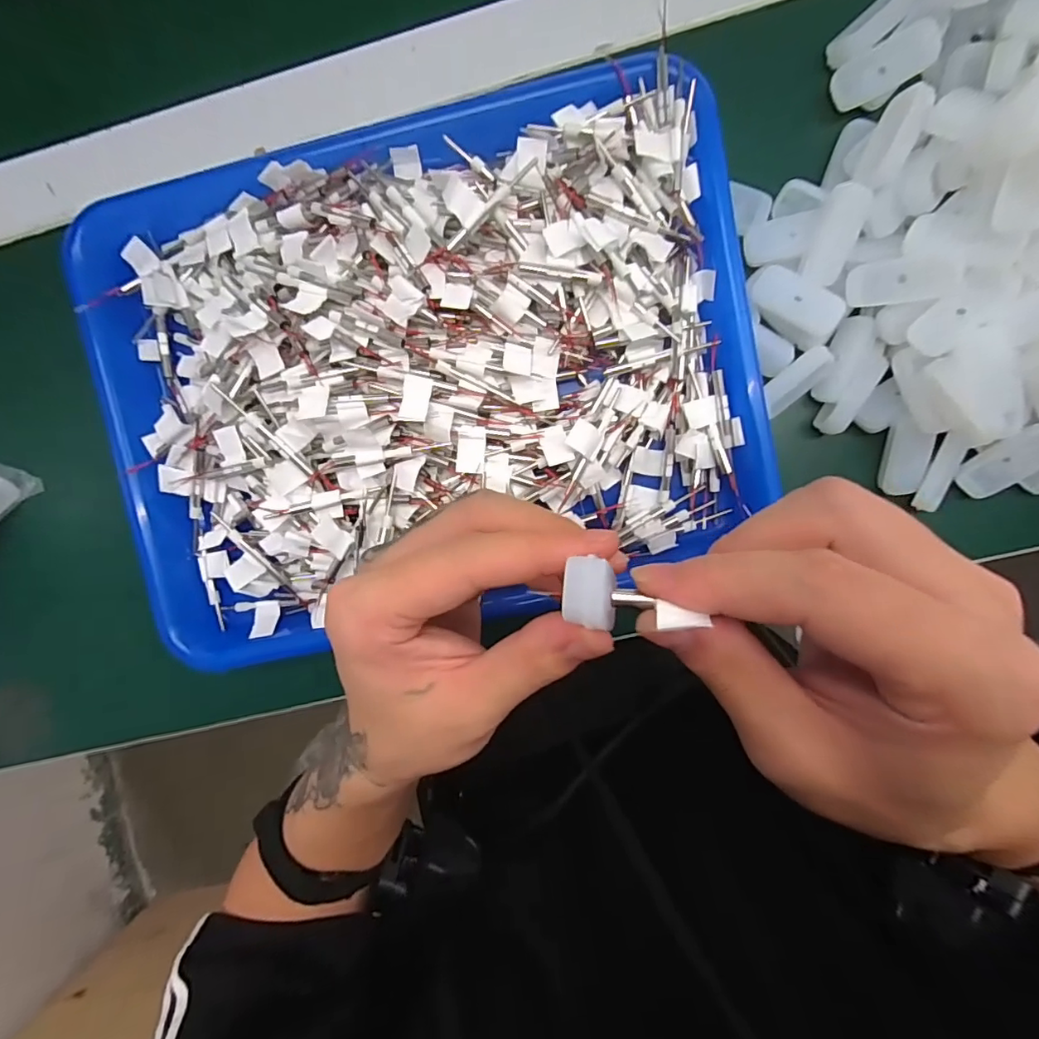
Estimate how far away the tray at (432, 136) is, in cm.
26.9
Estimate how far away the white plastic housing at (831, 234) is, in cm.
25.0
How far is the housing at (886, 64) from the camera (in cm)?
25.0
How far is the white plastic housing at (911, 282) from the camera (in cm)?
24.1
